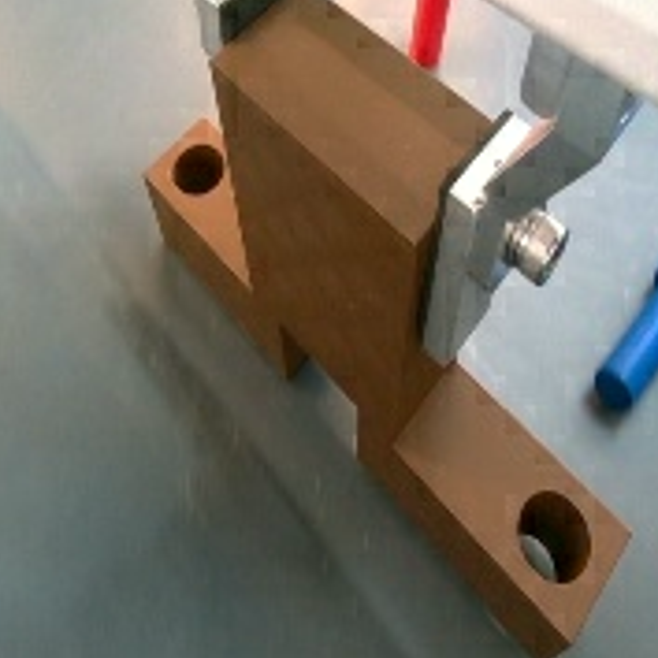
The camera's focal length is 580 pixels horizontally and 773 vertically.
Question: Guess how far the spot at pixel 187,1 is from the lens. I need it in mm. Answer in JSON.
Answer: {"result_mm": 295}

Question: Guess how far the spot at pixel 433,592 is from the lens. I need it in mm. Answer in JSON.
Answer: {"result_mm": 187}

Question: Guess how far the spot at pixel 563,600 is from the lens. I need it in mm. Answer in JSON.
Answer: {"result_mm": 152}

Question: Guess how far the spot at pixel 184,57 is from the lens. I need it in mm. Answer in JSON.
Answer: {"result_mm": 280}

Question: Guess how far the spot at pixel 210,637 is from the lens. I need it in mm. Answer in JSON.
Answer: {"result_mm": 153}

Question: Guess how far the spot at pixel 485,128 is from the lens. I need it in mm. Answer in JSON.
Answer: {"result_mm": 122}

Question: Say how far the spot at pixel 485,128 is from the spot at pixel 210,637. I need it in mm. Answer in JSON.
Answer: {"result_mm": 118}

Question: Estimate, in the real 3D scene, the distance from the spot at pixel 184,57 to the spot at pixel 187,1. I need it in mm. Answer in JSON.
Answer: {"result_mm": 31}

